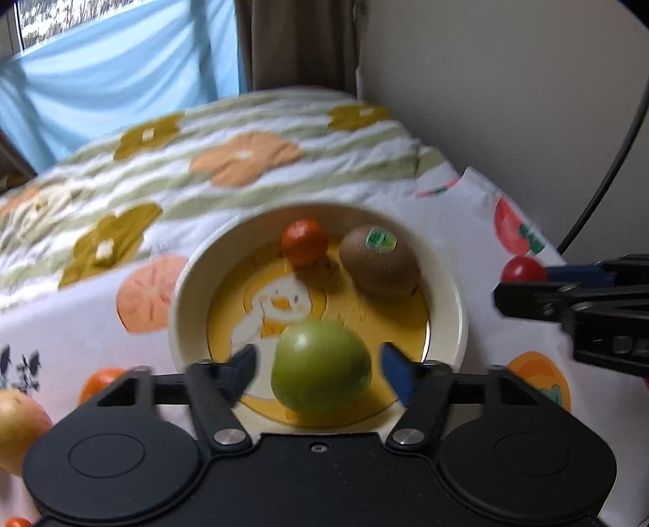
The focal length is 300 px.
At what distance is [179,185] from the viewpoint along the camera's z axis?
2.144 feet

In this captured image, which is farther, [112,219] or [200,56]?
[200,56]

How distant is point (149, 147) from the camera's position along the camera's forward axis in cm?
81.2

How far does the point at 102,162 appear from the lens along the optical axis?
803 millimetres

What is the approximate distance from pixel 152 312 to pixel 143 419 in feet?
0.639

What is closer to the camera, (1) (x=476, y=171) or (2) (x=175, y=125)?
(1) (x=476, y=171)

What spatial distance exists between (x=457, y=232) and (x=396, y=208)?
0.070 m

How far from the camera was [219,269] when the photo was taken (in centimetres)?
23.4

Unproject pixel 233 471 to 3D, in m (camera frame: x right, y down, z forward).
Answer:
(-0.017, 0.038, 0.051)

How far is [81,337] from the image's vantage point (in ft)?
0.693

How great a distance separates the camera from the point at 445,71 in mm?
718

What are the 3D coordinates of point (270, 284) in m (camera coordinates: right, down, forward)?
(-0.039, 0.003, 0.239)

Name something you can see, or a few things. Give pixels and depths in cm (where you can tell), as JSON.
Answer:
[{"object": "yellowish fruit", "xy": [18, 430]}, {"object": "green apple", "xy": [320, 366], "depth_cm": 13.3}, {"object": "cream bowl", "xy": [460, 320], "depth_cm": 18.5}, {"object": "tomato", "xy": [524, 268], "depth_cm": 13.2}, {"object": "brown kiwi", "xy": [379, 260], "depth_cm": 20.8}]

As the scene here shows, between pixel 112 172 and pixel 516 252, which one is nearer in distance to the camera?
pixel 516 252

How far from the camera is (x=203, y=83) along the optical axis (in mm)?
1149

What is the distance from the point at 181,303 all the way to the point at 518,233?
304 millimetres

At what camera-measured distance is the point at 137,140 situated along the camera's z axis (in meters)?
0.847
